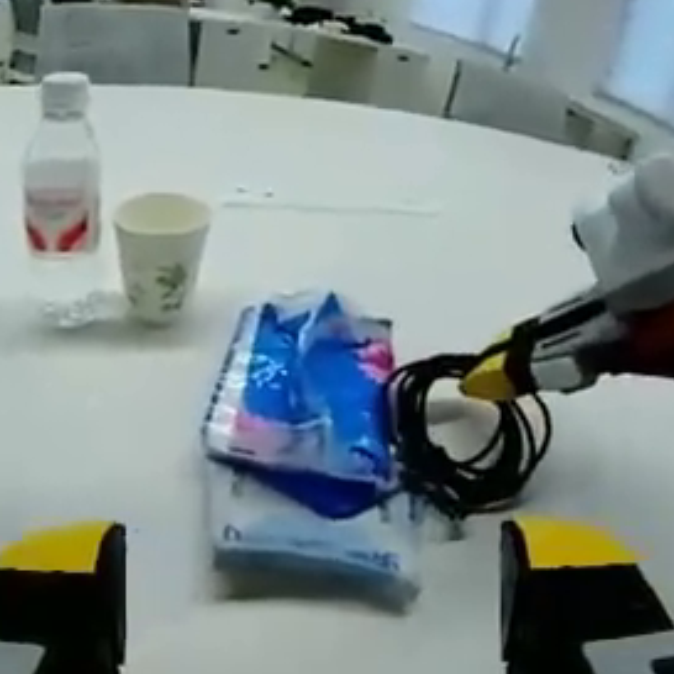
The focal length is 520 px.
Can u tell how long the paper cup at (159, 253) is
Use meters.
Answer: 0.09
